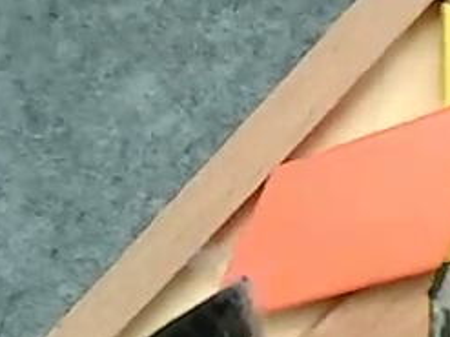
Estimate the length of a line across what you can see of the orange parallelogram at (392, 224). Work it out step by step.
Actual span ~ 2.6 cm
Opposite edges: (363, 138), (410, 275)
Span in the image = sqrt((410 - 363)**2 + (275 - 138)**2) = 145 px
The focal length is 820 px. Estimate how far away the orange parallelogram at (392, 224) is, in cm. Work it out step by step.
Distance = focal length * actual span / span in the image = 820 * 2.6 / 145 = 14.7 cm
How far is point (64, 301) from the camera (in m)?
0.169
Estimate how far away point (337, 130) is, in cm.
15.3
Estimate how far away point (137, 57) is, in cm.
16.0
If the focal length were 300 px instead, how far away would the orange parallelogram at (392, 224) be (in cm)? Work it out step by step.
Distance = focal length * actual span / span in the image = 300 * 2.6 / 145 = 5.4 cm
